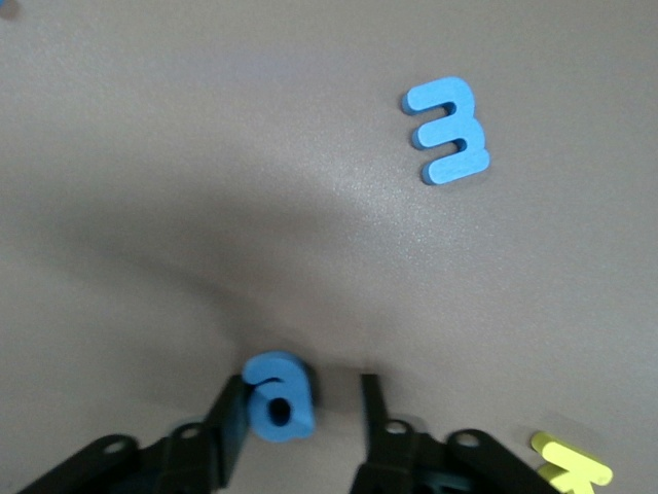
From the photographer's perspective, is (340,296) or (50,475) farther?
(340,296)

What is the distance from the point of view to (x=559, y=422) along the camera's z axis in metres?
0.164

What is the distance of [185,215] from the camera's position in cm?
14.5

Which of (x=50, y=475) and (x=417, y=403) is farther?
(x=417, y=403)

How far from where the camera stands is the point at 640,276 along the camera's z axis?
0.526 ft

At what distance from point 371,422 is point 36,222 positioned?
0.442ft

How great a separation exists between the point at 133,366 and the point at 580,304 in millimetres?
177

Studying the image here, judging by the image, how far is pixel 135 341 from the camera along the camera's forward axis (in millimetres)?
147

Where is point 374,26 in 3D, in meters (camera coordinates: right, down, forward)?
(0.016, -0.081, 0.144)

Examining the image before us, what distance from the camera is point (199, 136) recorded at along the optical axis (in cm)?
14.3

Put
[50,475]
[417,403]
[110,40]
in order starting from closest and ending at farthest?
[50,475], [110,40], [417,403]

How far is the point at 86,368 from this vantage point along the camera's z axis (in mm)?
147

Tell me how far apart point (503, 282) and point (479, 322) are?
0.018 meters

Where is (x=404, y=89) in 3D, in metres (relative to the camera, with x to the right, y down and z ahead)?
(0.027, -0.059, 0.147)

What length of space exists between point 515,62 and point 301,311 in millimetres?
124

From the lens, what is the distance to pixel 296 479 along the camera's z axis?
0.157m

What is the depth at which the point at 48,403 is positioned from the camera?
5.79 inches
